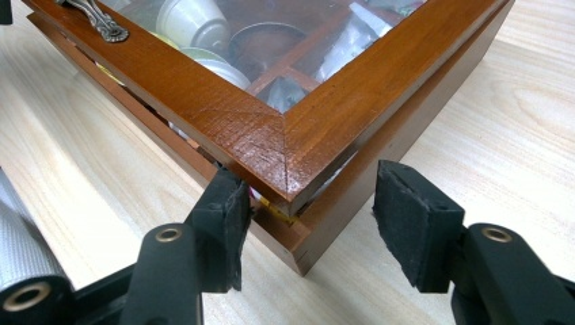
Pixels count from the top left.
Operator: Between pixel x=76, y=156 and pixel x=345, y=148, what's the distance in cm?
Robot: 20.4 cm
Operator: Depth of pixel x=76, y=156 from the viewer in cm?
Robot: 20.4 cm
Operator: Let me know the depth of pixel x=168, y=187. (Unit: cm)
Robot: 18.1 cm
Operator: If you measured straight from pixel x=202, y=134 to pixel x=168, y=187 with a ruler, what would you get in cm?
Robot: 10.9 cm
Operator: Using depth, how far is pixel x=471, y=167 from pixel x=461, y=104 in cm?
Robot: 4.6 cm
